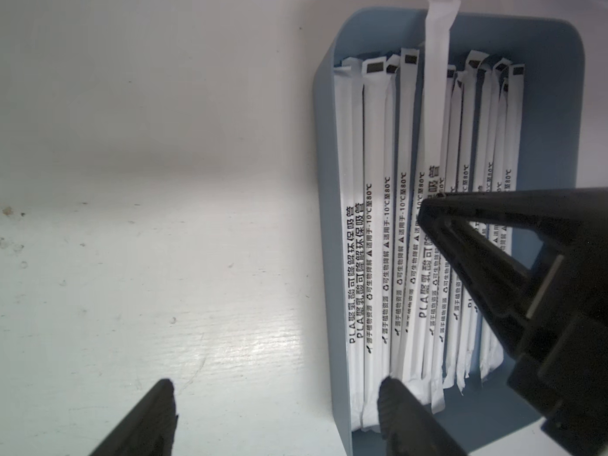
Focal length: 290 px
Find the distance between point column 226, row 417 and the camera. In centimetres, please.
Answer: 19.3 centimetres, roughly.
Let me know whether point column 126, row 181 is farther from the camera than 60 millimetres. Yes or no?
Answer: Yes
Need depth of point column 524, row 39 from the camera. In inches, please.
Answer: Roughly 8.1 inches from the viewpoint.
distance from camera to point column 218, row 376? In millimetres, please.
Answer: 187 millimetres or so.
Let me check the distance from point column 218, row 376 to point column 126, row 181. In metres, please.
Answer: Just about 0.125 metres.
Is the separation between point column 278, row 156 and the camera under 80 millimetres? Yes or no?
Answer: No
